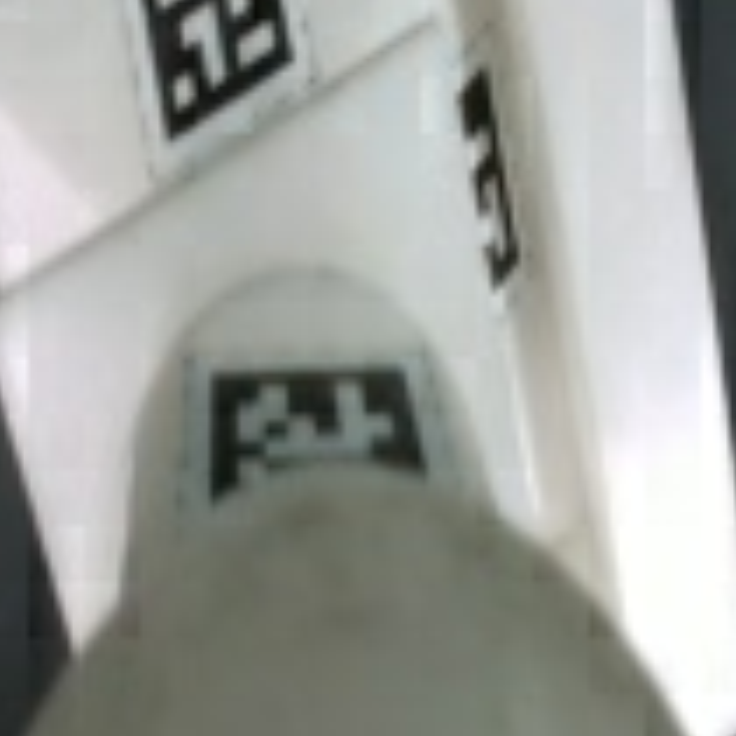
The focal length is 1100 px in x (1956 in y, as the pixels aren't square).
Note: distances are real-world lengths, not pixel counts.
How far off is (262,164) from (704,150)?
10.4 cm

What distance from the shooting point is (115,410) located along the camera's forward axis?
0.427 ft

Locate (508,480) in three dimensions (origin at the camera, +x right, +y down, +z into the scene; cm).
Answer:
(1.7, 0.8, 13.6)

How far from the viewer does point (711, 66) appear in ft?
0.645

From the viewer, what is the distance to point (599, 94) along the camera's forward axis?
0.163 m

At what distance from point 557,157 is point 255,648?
0.101 m

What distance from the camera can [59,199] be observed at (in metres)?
0.172

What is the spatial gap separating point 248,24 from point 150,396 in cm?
5.0

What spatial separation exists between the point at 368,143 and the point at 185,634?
0.191 ft

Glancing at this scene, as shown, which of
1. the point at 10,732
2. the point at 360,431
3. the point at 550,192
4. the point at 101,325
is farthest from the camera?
the point at 10,732

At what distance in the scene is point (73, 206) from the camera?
0.171 meters

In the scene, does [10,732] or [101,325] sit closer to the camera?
[101,325]

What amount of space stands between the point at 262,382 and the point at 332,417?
0.010 m

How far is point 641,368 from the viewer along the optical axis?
0.566 feet

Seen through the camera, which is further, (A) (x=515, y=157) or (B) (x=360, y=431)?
(A) (x=515, y=157)

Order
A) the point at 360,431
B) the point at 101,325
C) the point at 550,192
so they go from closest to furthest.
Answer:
the point at 360,431 → the point at 101,325 → the point at 550,192

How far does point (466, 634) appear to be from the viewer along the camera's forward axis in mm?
75

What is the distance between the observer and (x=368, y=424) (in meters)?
0.109

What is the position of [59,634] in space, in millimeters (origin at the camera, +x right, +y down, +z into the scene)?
(-57, 28, 204)

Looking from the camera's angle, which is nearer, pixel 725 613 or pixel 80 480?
pixel 80 480

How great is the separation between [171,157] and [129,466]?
4.2 centimetres

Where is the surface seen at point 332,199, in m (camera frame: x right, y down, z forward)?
(-0.004, -0.011, 0.127)

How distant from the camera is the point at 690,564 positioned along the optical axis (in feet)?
0.592
